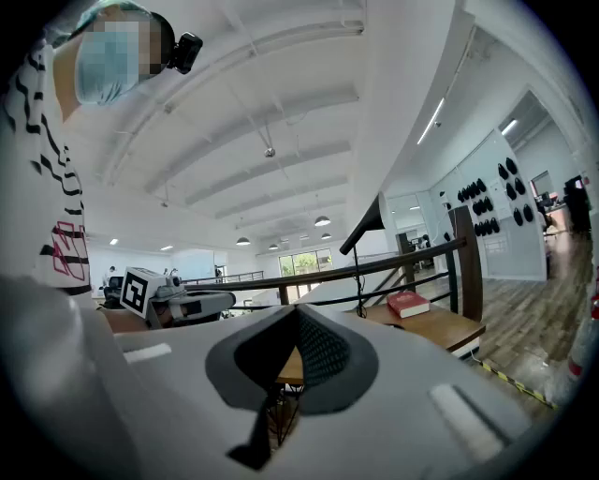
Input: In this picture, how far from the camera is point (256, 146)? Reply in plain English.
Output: The camera is separated from point (256, 146) by 2.98 meters.
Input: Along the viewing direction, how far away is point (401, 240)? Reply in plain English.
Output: Seen from the camera, point (401, 240) lies at a depth of 2.21 meters.
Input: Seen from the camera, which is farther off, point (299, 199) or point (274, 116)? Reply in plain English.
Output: Ranking point (299, 199) and point (274, 116) by depth, the farther comes out as point (299, 199).
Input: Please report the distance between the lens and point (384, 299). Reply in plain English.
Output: Seen from the camera, point (384, 299) lies at a depth of 2.16 meters.
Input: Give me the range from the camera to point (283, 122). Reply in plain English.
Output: Seen from the camera, point (283, 122) lies at a depth of 2.41 meters.
